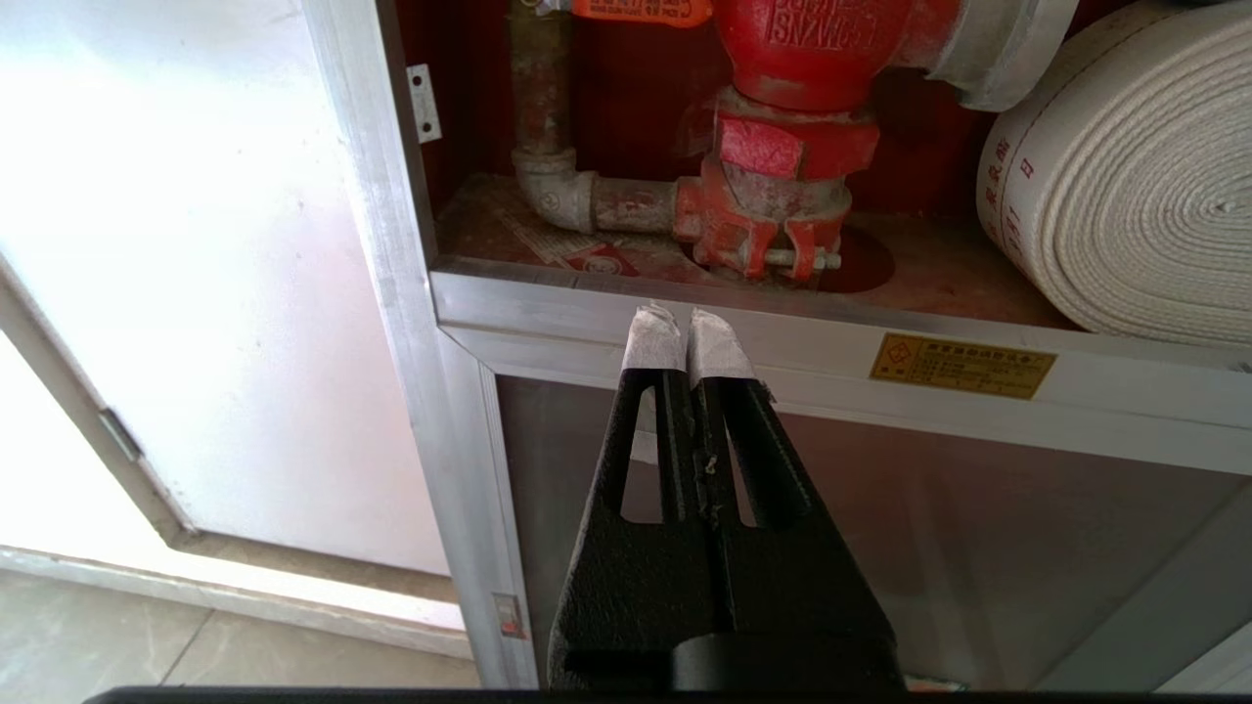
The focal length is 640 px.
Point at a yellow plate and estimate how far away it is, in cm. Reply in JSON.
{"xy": [961, 364], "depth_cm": 35.2}
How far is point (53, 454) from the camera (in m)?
0.961
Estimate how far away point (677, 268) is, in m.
0.401
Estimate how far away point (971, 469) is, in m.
0.400
